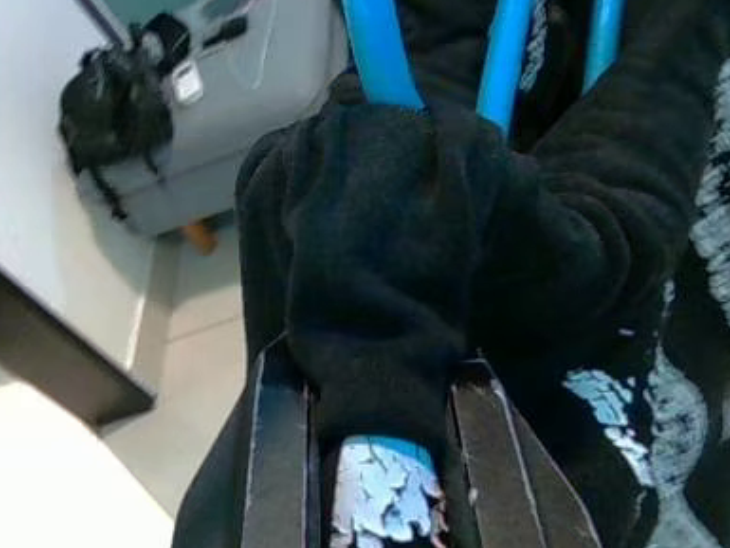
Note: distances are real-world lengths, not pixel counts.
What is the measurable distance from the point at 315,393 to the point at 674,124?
0.328 feet

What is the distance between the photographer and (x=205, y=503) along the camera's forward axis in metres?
0.07

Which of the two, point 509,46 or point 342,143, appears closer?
point 342,143

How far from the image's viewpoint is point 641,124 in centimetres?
14.3

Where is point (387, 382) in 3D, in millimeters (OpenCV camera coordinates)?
(2, 11, 78)

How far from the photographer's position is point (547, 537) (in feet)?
0.23

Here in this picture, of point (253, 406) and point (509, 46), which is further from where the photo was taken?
point (509, 46)

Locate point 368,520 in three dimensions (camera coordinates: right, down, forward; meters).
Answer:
(0.000, 0.022, 0.070)

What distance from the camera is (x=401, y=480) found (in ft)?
0.24

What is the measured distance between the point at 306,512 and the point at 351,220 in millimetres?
31

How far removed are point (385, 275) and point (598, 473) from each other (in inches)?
2.34

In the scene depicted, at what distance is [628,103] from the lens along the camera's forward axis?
0.14 metres

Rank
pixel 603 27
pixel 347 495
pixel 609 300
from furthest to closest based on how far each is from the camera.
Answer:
pixel 603 27, pixel 609 300, pixel 347 495

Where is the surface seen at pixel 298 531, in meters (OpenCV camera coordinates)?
(-0.006, 0.022, 0.067)

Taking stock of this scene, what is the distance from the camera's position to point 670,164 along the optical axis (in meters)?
0.14

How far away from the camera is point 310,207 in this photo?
0.09 metres

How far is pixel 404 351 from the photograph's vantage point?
80mm

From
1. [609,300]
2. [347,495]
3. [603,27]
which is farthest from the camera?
[603,27]

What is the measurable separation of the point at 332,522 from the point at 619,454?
0.07 m

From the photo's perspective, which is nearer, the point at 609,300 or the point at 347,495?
the point at 347,495

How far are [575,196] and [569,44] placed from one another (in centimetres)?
7.1

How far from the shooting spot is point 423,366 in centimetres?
8.0
